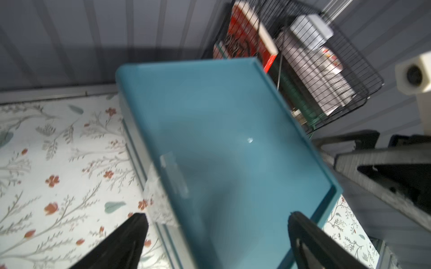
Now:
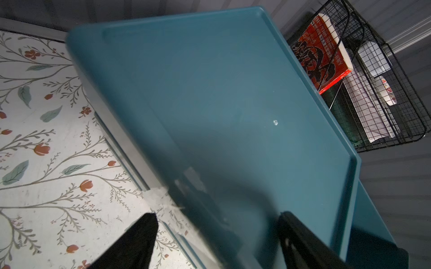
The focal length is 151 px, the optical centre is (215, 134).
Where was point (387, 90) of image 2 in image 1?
[329, 59]
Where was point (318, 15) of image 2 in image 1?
[235, 3]
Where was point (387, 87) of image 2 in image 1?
[329, 55]
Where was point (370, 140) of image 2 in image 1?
[327, 113]
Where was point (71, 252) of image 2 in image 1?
out of view
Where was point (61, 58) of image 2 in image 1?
out of view
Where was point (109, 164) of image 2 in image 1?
[25, 236]
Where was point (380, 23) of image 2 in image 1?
out of view
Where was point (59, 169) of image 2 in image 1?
out of view
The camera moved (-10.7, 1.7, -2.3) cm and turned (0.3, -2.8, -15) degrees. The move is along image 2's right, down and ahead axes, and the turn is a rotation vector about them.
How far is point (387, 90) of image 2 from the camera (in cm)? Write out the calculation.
Match in image 1: (329, 59)
Lens distortion: small, but non-square pixels can throw off triangulation
Estimated depth ≈ 42.8 cm
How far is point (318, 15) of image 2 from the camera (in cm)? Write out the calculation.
Match in image 1: (235, 3)
Lens distortion: small, but non-square pixels can throw off triangulation
Estimated depth ≈ 33.0 cm
